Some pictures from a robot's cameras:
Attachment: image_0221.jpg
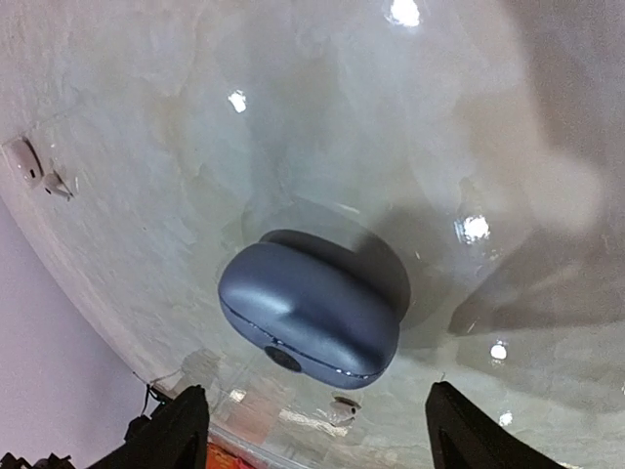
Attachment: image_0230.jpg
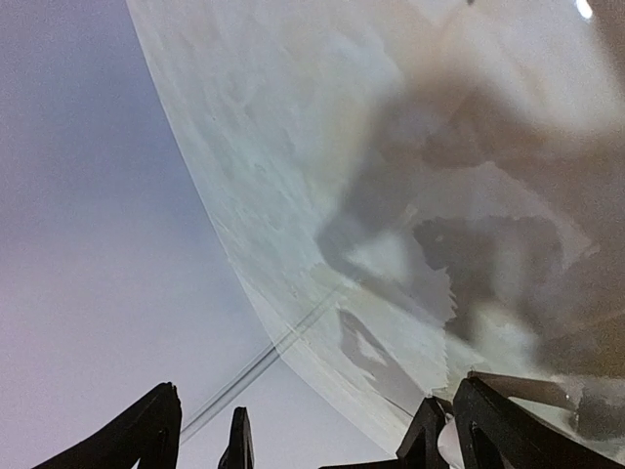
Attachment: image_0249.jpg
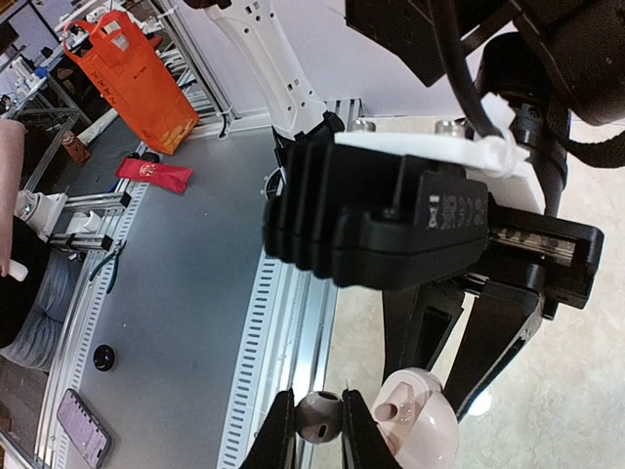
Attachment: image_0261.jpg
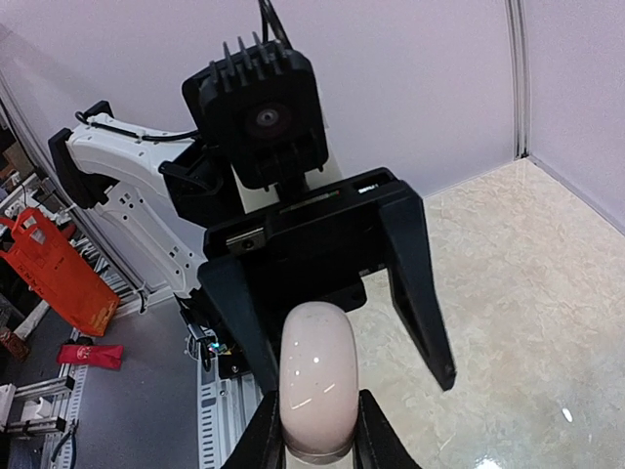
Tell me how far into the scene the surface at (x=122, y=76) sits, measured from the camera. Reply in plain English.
It's 47.8 centimeters away.

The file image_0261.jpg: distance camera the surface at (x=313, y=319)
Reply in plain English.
Close to 9.1 centimeters.

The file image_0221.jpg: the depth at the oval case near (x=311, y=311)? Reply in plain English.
Close to 9.0 centimeters.

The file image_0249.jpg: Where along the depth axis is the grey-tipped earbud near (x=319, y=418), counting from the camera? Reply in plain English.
It's about 8.4 centimeters away.

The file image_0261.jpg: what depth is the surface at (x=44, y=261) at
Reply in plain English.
I'd estimate 56.7 centimeters.

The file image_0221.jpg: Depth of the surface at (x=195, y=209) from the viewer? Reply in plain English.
It's roughly 13.1 centimeters from the lens.

